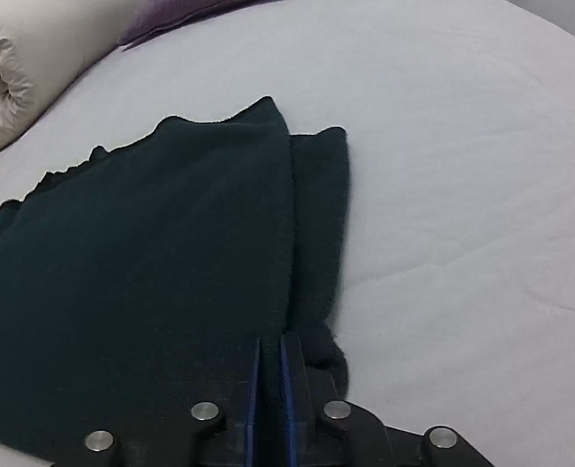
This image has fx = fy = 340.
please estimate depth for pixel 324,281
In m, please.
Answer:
Depth: 0.161m.
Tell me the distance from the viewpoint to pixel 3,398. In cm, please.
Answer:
14.3cm.
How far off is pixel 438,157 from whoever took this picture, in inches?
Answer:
Its depth is about 8.0in.
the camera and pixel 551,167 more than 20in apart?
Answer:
no
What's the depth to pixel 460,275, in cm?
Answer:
It's about 15.0cm away.
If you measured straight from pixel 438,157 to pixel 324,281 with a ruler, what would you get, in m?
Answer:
Somewhere around 0.118m.
